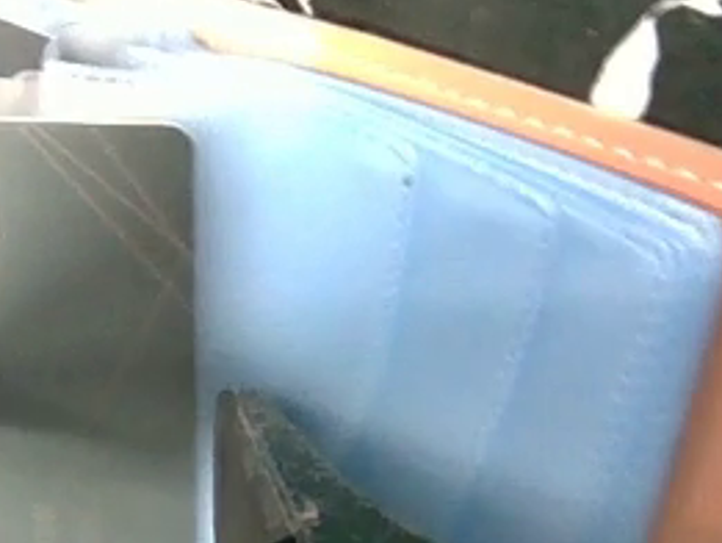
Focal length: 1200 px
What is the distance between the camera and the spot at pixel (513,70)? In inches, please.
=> 4.7 in
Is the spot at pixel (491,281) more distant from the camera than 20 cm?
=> no
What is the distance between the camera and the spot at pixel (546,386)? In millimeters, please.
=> 119 mm
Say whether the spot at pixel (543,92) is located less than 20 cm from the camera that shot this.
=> yes
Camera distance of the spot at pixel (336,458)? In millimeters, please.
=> 139 mm
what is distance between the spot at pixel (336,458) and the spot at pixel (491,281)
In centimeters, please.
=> 3.2 cm
